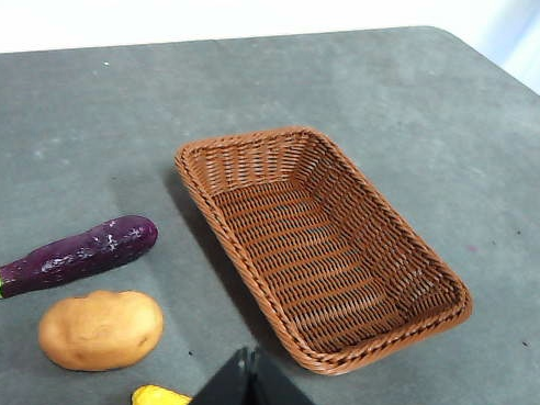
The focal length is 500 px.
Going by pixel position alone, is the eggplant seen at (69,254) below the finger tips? No.
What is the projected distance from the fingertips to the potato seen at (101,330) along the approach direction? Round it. Roughly 21 cm ahead of the tips.
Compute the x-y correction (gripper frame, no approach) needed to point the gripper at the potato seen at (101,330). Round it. Aligning the claw with the potato seen at (101,330) in the gripper's own frame takes 11 cm to the left and 11 cm down.
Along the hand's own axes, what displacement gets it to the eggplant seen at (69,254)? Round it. You'd move 16 cm to the left, 7 cm down and 30 cm forward.
